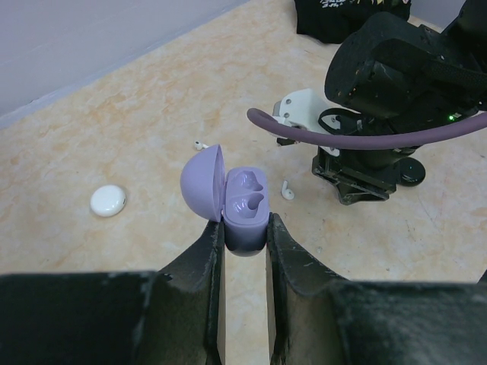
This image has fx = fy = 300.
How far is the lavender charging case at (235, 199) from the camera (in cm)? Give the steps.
Actual span: about 4.6 cm
Edge pixels: (194, 155), (266, 232)
Span in pixels = sqrt((266 - 194)^2 + (232 - 155)^2) = 105 px
Depth = focal length * actual span / span in pixels = 300 * 4.6 / 105 = 13.1 cm
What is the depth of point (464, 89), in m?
0.22
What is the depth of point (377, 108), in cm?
23.3
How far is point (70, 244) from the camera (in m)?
0.41
